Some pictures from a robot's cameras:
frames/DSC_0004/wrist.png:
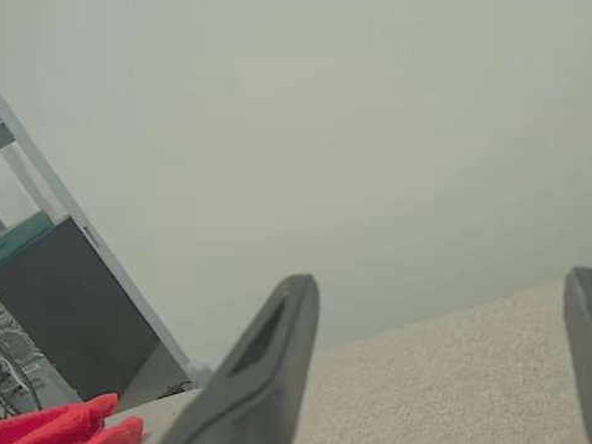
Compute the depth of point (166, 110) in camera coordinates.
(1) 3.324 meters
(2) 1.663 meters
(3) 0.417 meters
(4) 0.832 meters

4

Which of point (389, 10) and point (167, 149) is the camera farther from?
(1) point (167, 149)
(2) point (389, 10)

1

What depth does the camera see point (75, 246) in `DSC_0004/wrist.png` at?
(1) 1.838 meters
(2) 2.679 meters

1

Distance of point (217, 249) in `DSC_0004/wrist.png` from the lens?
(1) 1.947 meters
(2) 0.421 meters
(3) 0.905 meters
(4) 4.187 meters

3

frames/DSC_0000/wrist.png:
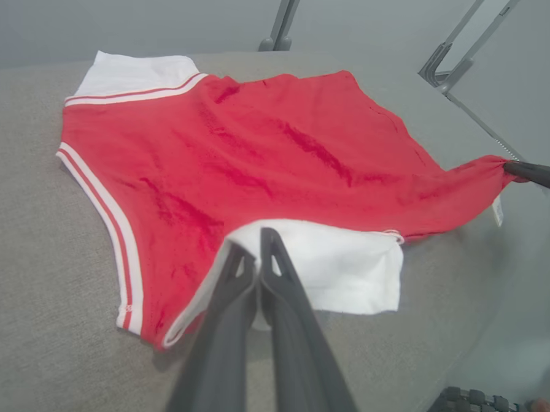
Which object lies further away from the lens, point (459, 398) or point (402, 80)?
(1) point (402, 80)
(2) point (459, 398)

1

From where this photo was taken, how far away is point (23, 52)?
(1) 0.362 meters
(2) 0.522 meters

2

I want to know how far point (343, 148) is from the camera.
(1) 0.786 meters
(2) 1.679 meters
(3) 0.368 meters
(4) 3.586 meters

3

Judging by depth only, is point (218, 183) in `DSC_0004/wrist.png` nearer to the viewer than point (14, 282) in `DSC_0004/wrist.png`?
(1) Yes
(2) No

1

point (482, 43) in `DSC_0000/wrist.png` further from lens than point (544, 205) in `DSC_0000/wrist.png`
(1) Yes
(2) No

1

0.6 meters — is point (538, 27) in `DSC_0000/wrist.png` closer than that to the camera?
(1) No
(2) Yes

1

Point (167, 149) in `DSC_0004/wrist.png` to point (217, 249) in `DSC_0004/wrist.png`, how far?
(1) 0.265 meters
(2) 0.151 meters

2

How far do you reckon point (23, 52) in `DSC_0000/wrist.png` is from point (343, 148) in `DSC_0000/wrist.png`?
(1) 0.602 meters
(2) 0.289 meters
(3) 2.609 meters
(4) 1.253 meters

1

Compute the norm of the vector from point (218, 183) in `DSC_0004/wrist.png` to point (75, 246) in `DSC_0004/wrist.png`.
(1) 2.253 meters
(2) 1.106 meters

2

